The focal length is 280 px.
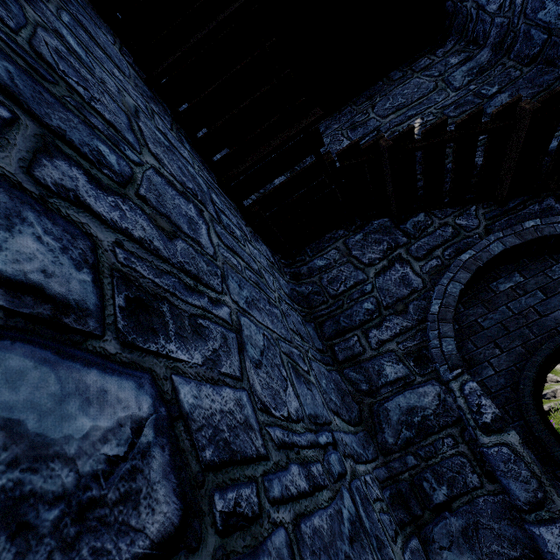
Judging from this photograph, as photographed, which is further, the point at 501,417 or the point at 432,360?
the point at 432,360

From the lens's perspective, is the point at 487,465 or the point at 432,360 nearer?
the point at 487,465

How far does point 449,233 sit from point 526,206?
3.55 ft

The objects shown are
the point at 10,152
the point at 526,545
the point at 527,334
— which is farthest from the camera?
the point at 527,334

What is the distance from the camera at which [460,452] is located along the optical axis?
3.35 m

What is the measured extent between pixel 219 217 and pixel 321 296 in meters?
2.54

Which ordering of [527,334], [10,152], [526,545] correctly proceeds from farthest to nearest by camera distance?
1. [527,334]
2. [526,545]
3. [10,152]

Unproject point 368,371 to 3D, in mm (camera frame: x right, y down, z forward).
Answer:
(1325, 1364, 4176)

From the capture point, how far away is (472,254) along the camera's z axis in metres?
4.18

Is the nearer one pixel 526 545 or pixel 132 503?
pixel 132 503

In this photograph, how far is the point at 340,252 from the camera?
5.29 m

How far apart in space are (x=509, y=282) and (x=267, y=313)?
398 cm

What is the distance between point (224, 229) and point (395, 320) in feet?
9.65

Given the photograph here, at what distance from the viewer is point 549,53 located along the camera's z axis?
492 centimetres

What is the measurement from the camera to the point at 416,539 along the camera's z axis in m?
3.02

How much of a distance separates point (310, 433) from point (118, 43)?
481 centimetres

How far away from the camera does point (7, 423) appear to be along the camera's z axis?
2.04ft

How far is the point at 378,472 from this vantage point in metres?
3.32

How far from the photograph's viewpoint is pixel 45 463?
25.4 inches

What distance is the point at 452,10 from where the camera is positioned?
6.25 m

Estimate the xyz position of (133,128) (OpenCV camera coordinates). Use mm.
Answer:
(-1211, -1255, 2314)

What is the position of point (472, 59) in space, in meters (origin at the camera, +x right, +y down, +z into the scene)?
(4.12, -4.72, 5.98)

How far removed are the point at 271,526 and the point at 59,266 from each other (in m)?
1.35
